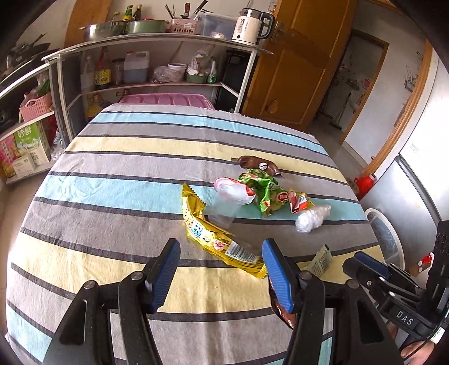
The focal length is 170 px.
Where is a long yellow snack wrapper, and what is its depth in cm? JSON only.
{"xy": [214, 240], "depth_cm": 14.5}
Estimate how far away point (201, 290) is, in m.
0.137
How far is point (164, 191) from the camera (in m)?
0.199
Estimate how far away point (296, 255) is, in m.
0.181
